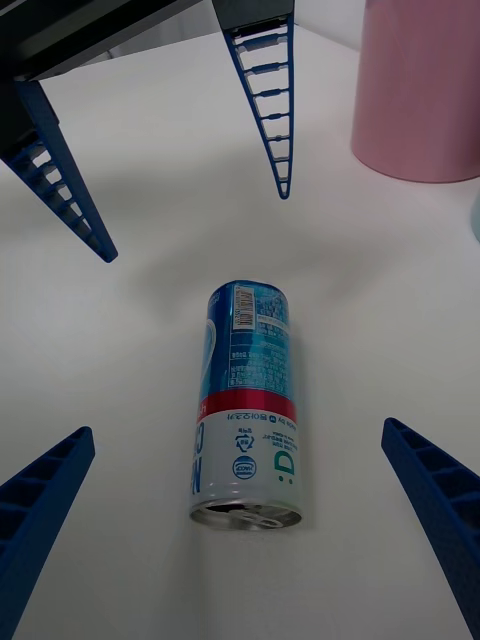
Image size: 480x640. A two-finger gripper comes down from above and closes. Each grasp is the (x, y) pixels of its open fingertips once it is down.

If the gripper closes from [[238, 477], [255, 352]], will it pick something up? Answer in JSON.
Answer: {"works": false, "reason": "too_narrow"}

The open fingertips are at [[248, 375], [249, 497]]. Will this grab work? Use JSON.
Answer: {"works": false, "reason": "too_narrow"}

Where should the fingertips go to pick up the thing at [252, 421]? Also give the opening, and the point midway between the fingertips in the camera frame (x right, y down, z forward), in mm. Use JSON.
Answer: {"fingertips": [[184, 399], [313, 396]], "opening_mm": 73, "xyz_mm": [7, 42, 223]}

